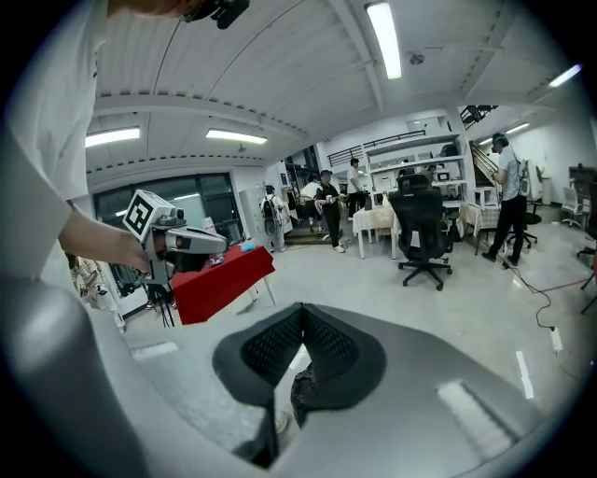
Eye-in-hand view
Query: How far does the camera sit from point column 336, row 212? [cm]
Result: 270.7cm.
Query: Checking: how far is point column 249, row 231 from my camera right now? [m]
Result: 4.045m.
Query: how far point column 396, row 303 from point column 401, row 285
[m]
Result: 0.318m.
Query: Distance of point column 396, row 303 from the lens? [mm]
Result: 1130mm.
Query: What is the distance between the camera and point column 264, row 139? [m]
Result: 2.387m.
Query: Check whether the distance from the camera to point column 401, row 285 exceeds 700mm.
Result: Yes.
